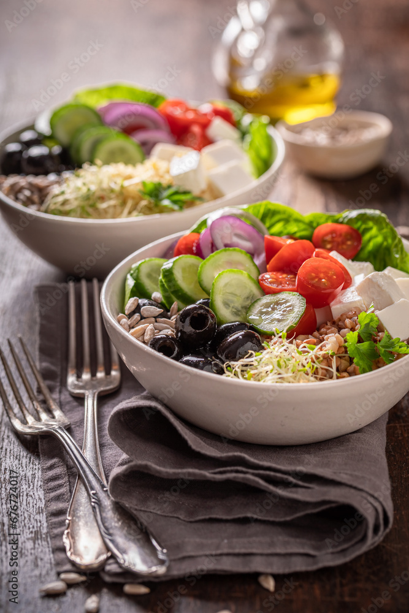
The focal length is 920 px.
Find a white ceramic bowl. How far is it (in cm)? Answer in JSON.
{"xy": [338, 153], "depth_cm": 87.1}
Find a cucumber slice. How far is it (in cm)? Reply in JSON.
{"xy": [225, 264], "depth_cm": 57.6}
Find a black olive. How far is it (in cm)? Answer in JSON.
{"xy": [239, 345], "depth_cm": 52.3}
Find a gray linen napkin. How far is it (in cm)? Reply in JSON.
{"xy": [218, 481], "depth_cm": 50.9}
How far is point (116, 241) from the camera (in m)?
0.679
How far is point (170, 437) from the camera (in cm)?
53.1
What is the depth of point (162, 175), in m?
0.740
